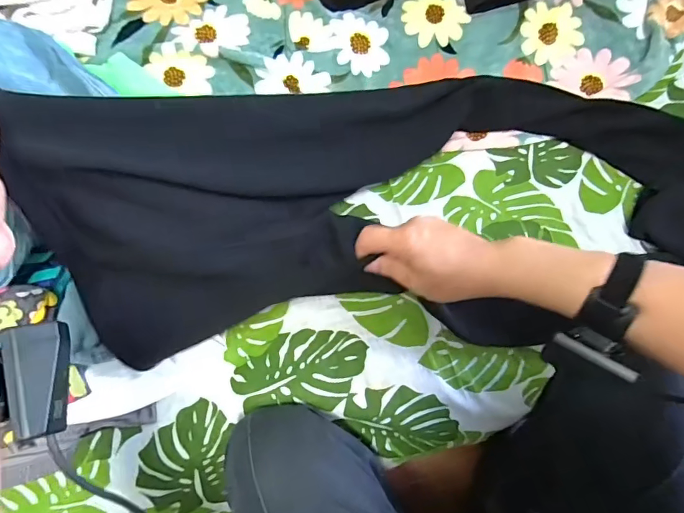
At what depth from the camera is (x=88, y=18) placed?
640mm

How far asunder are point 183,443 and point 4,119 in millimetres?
352

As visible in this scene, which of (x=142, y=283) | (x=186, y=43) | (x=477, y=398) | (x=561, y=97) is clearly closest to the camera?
(x=142, y=283)

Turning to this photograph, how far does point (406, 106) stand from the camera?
54.0 centimetres

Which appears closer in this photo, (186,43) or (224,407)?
(224,407)

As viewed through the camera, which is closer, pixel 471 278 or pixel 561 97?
pixel 471 278

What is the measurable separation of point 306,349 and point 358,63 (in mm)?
425

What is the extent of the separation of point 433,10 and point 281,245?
44.3 centimetres

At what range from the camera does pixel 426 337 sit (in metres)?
0.52

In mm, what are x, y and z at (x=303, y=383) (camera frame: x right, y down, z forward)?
(-42, 144, 501)

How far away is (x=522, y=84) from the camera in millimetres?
561

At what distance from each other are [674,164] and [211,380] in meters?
0.64

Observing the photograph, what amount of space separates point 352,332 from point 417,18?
1.568 feet

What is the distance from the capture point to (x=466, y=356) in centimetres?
51.4

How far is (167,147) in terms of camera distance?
43.2 cm

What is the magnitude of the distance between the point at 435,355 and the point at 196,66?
1.685 feet

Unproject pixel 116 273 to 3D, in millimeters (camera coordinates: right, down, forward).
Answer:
(-220, 18, 446)

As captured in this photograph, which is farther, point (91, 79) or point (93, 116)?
point (91, 79)

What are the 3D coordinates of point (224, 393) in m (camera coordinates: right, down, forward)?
(-0.132, 0.156, 0.506)

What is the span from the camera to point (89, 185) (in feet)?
1.31

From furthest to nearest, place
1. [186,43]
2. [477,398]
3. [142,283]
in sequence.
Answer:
[186,43] > [477,398] > [142,283]

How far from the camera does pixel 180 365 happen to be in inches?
21.01

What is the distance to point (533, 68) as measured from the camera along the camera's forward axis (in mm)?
633
